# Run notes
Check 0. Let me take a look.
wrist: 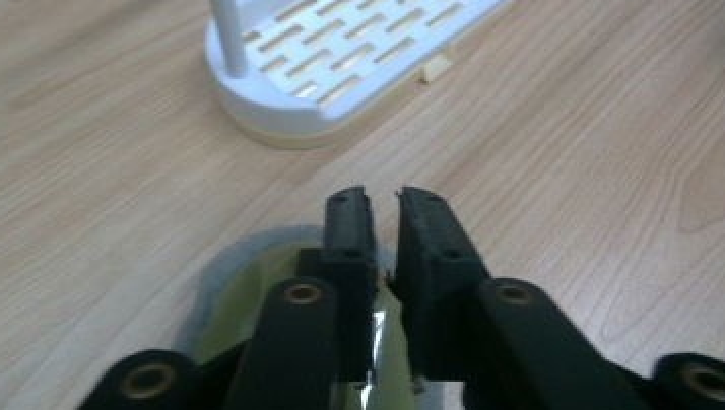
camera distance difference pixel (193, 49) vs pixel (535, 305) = 12 cm
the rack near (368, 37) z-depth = 19 cm
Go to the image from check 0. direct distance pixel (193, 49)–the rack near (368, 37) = 8 cm
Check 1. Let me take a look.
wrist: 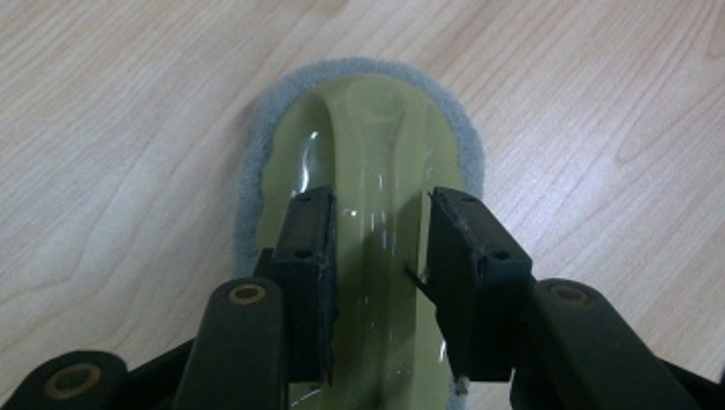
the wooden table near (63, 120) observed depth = 15 cm
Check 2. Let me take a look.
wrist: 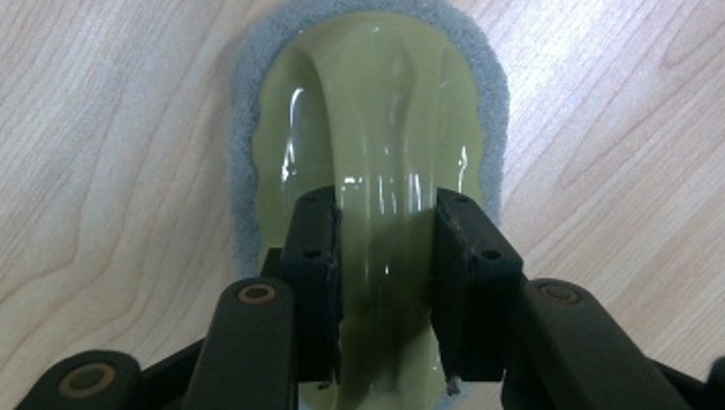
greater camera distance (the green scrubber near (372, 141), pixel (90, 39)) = pixel (90, 39)
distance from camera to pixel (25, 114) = 13 cm
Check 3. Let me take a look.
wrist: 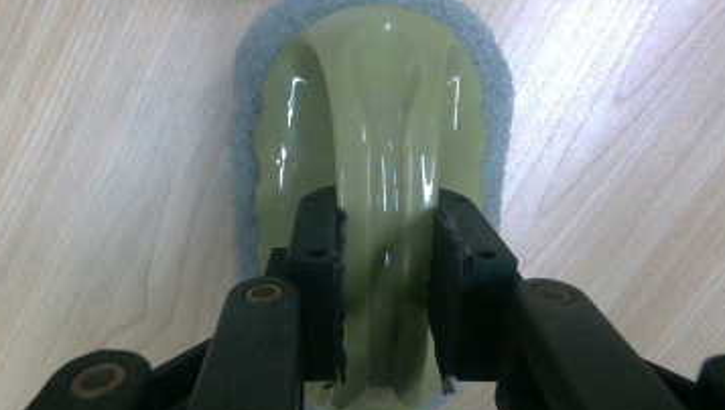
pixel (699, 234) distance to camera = 18 cm
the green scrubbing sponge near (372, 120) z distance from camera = 9 cm
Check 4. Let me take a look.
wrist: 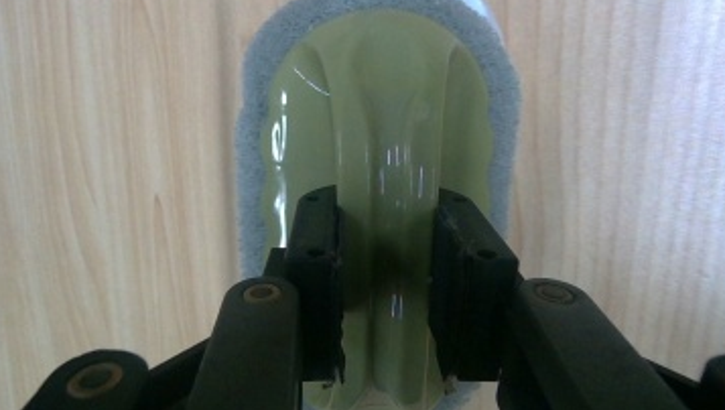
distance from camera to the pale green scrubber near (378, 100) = 9 cm
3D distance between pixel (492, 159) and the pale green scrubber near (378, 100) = 5 cm
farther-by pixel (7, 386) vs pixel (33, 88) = 7 cm
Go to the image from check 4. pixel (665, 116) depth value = 14 cm
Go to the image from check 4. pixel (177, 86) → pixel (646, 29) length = 18 cm
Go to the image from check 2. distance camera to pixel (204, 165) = 14 cm
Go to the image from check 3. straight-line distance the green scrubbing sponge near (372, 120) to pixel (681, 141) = 14 cm
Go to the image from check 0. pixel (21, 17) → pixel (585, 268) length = 27 cm
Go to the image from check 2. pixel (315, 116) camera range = 11 cm
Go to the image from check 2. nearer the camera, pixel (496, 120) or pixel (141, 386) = pixel (141, 386)
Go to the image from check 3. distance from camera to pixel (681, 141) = 17 cm
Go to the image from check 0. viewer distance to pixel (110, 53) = 19 cm
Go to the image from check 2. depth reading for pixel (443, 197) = 10 cm
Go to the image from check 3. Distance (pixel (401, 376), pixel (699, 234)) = 15 cm
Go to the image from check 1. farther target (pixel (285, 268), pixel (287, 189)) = pixel (287, 189)
